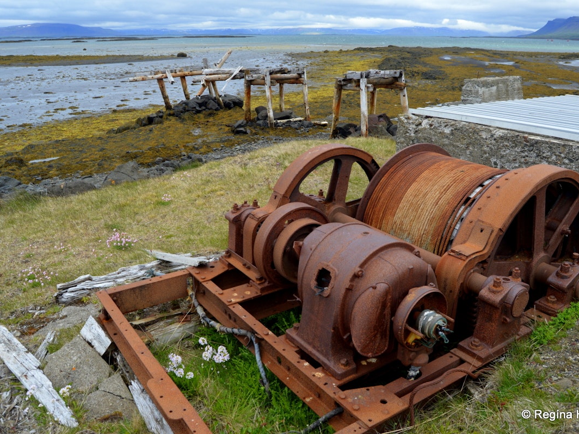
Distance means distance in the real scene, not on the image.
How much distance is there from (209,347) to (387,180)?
2426 mm

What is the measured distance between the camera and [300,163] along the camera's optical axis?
4815 mm

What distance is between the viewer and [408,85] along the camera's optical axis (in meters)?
35.0

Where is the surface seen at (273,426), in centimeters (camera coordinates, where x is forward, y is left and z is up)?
(361, 12, -157)

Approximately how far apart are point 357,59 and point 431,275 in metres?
65.2

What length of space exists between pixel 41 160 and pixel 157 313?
15.5m

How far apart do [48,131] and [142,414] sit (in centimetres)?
2384

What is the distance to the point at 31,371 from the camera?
162 inches

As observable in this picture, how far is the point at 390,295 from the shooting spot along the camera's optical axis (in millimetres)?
3103

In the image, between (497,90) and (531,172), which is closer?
(531,172)

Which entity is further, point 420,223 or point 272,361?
point 420,223

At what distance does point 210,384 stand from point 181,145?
1528 cm

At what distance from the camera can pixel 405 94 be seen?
15855 millimetres

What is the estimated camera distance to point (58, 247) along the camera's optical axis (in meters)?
7.84

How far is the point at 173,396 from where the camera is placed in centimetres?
331

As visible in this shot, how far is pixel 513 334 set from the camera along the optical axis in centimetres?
372

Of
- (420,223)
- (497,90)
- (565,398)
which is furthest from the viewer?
(497,90)

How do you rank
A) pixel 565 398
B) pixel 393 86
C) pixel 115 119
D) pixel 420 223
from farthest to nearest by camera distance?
1. pixel 115 119
2. pixel 393 86
3. pixel 420 223
4. pixel 565 398

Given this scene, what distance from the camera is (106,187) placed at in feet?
39.7

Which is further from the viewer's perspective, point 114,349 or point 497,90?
point 497,90

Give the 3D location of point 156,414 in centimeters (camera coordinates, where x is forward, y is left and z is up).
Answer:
(351, 96, -143)

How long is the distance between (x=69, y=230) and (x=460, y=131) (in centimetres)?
687

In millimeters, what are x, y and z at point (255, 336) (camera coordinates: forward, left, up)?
(3907, 275, -971)
